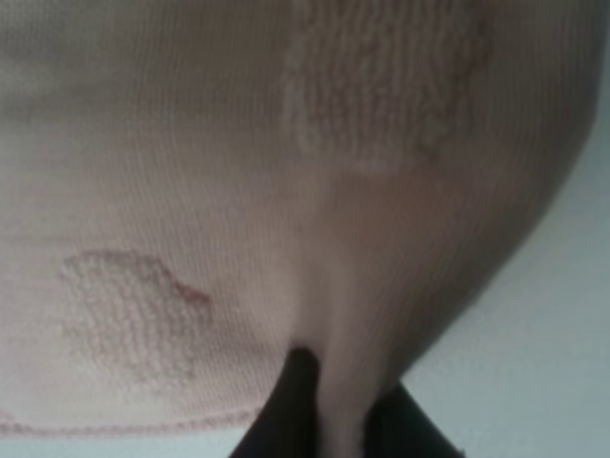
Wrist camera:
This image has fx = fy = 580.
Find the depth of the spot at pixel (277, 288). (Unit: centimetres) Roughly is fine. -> 11 cm
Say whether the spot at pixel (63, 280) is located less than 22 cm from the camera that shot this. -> Yes
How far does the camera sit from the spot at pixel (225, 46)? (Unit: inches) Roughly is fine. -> 4 in
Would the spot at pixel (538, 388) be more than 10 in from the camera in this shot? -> No
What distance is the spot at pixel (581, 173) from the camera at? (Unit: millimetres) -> 102 mm
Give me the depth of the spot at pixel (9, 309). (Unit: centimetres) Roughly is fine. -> 12 cm
